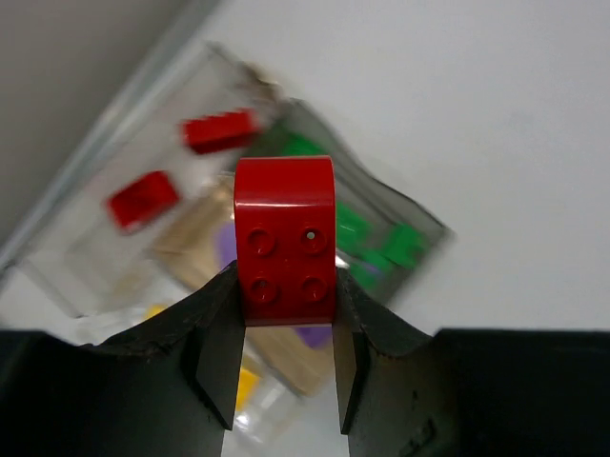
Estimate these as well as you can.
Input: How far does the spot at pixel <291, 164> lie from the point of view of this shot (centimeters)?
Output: Approximately 12.5cm.
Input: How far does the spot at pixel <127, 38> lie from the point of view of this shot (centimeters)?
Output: Approximately 36.0cm.
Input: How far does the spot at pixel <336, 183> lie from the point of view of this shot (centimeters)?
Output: Approximately 34.5cm.
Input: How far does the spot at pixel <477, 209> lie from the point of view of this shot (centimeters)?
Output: Approximately 34.2cm.
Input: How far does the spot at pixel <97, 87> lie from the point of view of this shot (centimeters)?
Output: Approximately 36.2cm.
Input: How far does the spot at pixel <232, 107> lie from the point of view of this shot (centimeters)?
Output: Approximately 35.3cm.
